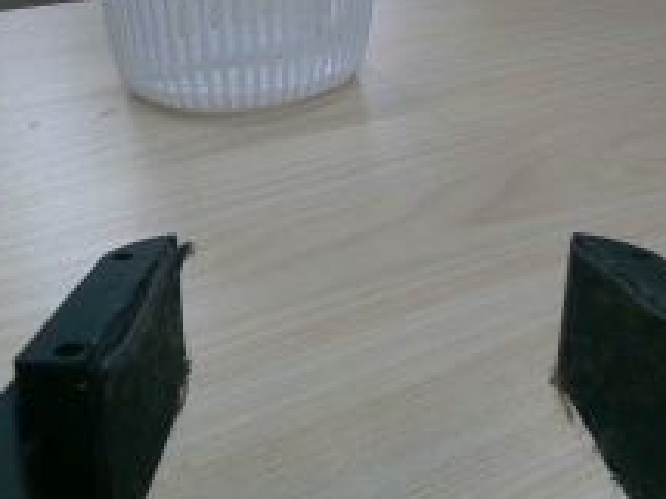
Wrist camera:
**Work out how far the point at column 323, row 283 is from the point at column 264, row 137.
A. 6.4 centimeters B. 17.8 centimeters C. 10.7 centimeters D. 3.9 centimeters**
C. 10.7 centimeters

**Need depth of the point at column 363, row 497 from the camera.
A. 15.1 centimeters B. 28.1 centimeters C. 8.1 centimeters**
A. 15.1 centimeters

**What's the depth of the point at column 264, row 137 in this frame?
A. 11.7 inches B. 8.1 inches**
A. 11.7 inches

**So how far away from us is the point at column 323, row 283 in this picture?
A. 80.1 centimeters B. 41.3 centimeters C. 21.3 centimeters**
C. 21.3 centimeters

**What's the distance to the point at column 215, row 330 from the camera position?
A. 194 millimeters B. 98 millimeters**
A. 194 millimeters

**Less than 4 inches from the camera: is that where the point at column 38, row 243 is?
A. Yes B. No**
B. No

